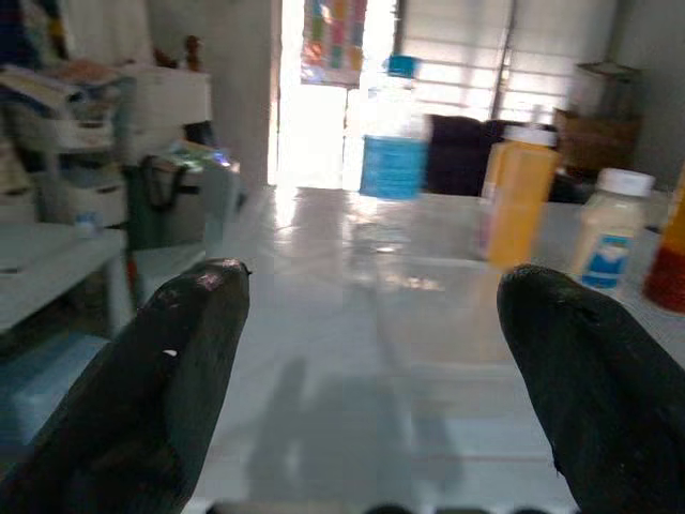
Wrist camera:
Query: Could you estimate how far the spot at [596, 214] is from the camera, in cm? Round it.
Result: That's 41 cm.
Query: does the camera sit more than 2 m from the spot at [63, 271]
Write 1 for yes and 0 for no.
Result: 0
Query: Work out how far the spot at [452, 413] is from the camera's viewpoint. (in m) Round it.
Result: Around 0.27 m.
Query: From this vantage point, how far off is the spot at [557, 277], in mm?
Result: It's about 87 mm away.
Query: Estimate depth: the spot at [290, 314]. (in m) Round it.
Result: The camera is 0.37 m from the spot at [290, 314].
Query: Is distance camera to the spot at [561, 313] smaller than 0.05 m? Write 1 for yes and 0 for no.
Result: 0
